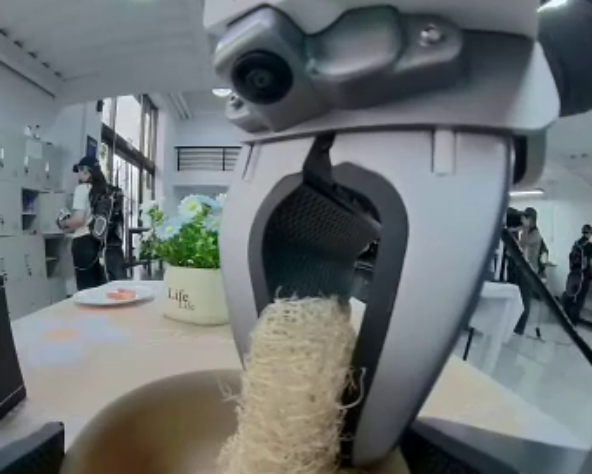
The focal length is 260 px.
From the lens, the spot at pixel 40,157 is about 1715mm away.
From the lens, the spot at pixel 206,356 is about 232mm away.
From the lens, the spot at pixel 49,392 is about 120mm away.
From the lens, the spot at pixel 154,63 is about 2499mm away.
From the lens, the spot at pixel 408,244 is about 85mm away.
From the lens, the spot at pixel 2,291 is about 107mm away.
